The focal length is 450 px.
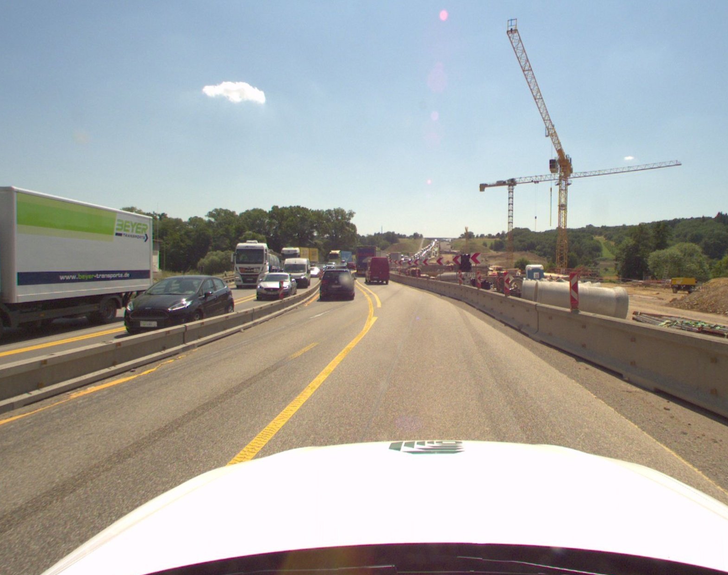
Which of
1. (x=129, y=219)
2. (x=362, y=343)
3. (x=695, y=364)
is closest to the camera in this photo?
(x=695, y=364)

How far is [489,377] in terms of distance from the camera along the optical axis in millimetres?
6381

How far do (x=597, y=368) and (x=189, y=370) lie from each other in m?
6.32

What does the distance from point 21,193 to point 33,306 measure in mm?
2892

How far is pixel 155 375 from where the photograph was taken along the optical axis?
283 inches

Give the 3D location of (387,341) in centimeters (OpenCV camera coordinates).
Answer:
(60, 119, 1017)

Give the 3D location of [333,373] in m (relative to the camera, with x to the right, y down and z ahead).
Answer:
(-0.40, 1.29, 7.06)

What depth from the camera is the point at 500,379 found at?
20.5 ft

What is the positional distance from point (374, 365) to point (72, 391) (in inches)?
159

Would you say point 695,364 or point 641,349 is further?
point 641,349

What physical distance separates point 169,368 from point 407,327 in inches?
246

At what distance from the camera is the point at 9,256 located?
11.0 metres

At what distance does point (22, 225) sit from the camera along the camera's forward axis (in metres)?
11.3

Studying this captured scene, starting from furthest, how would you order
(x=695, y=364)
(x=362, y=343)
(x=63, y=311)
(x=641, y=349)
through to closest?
(x=63, y=311) → (x=362, y=343) → (x=641, y=349) → (x=695, y=364)

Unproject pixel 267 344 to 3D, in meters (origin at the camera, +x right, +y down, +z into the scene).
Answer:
(-1.96, 1.20, 9.97)

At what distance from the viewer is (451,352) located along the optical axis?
8469 millimetres

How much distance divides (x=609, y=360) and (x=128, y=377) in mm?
7114

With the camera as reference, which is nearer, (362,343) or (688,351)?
(688,351)

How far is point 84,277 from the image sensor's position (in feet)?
43.8

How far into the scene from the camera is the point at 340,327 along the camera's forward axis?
12535 mm

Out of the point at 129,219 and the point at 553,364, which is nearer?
the point at 553,364

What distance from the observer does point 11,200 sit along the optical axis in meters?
11.2

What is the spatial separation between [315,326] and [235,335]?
7.49 ft
